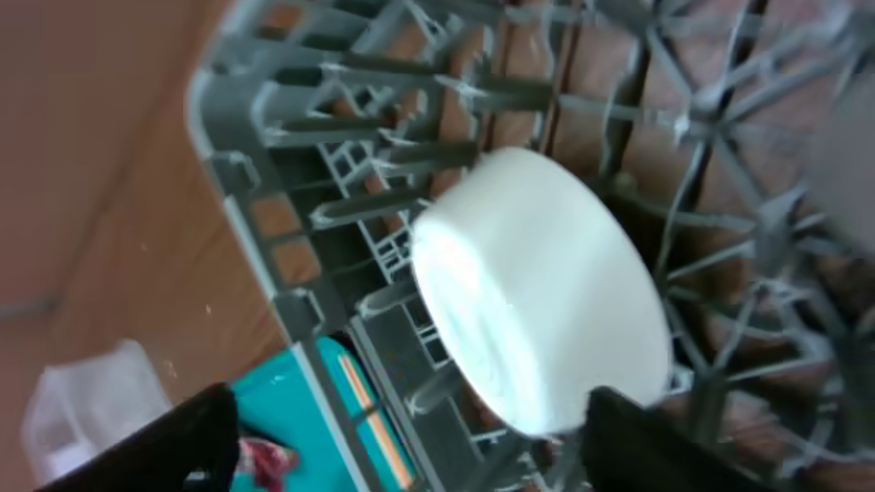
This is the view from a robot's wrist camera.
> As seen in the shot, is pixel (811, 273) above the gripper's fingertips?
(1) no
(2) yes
(2)
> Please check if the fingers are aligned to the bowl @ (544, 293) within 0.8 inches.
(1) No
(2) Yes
(1)
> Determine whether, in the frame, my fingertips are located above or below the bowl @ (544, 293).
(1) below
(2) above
(1)
